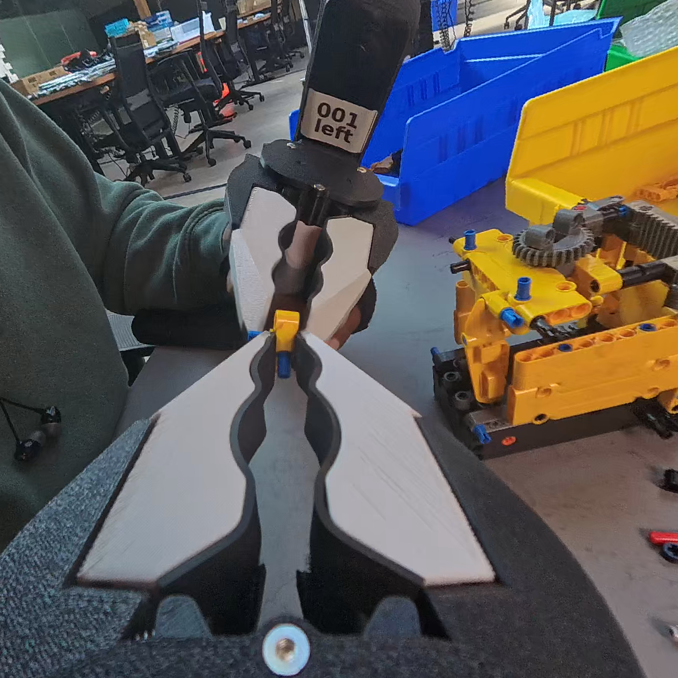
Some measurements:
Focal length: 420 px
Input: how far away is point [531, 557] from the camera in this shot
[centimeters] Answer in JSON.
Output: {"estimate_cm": 6.8}
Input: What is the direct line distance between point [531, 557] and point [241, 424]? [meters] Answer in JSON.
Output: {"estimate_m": 0.059}
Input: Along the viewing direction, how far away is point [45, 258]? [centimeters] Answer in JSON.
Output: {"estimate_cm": 28.5}
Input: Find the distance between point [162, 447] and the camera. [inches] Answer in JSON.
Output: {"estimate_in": 3.2}
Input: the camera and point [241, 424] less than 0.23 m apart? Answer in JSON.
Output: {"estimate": true}
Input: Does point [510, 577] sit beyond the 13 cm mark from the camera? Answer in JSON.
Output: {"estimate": false}
